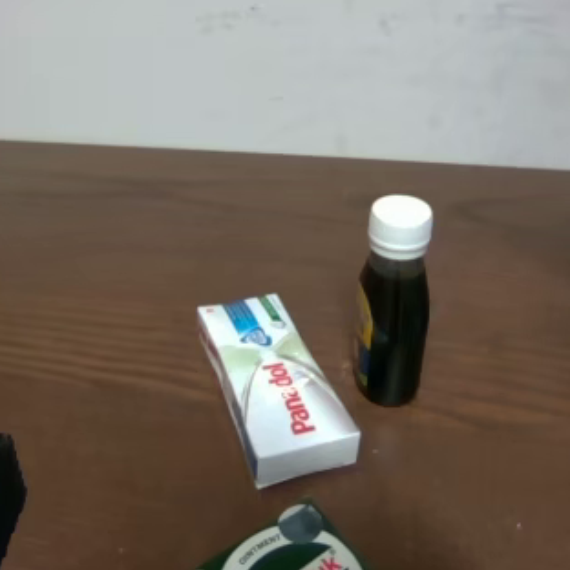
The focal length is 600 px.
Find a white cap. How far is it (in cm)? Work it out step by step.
Location: (402, 214)
Edge pixels: (401, 196), (401, 260)
Apparent size = 260 - 196 = 64 px
True size ~ 3.1 cm
Distance from the camera = focal length * true size / apparent size = 600 * 3.1 / 64 = 29.1 cm
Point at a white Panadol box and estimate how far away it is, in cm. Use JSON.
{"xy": [293, 422], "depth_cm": 27.6}
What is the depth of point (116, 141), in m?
0.624
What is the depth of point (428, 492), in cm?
27.8
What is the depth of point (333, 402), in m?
0.291
